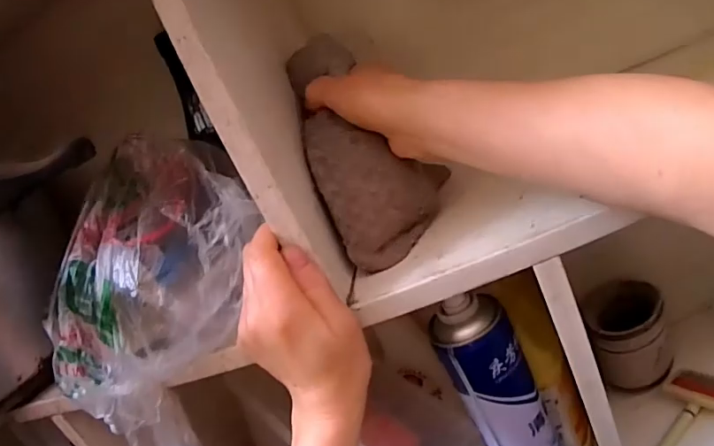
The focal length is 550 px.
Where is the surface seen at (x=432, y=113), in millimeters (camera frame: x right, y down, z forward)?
(46, -67, 330)

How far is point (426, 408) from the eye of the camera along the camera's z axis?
0.577 m

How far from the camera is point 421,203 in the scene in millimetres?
412

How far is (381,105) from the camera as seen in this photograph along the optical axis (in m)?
0.361

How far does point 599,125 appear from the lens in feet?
0.824

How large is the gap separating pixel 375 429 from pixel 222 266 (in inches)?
10.87

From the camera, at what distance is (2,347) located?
1.447ft

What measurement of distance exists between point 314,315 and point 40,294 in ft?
1.186

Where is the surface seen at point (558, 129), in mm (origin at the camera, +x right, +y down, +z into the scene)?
(105, -48, 268)

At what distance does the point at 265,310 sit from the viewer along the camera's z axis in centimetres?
32.9

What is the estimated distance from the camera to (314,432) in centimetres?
34.0

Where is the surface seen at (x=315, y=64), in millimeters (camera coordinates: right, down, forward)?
(-34, -122, 411)

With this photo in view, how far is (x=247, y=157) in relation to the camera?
32.6cm

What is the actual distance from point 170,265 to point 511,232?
0.799ft

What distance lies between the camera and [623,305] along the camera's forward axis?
62.4 centimetres
